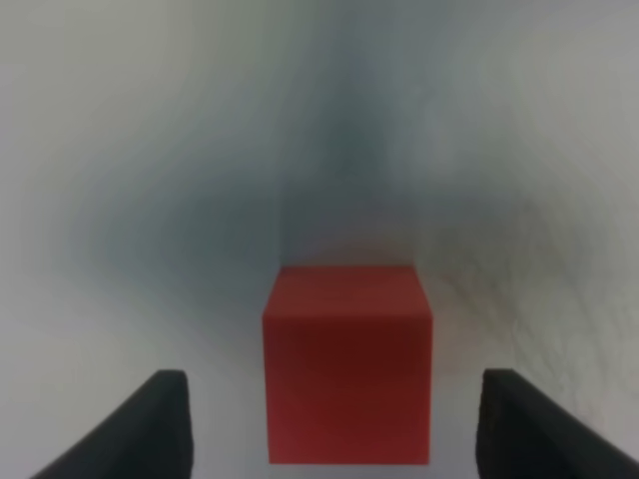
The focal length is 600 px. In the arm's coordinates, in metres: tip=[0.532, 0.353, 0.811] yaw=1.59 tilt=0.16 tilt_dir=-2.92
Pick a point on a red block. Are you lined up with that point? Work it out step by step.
Red block: pixel (349, 328)
Spot straight below the gripper: (341, 341)
Error right in the image ≈ 0.002 m
Error up in the image ≈ 0.004 m
Image right, in the arm's axes = (cos(yaw), sin(yaw)) = (cos(1.59), sin(1.59)) = (-0.019, 1.000)
Image up, in the arm's axes = (-sin(yaw), cos(yaw)) = (-1.000, -0.019)
Move = error right × image right + error up × image up = 0.002 × (-0.019, 1.000) + 0.004 × (-1.000, -0.019) = (-0.004, 0.002) m
Target = tip + move = (0.532, 0.353) + (-0.004, 0.002) = (0.528, 0.355) m
Distance to move = √((-0.004)² + 0.002²) = 0.004 m
Lined up (within 0.02 m)? 0.004 < 0.02, so yes
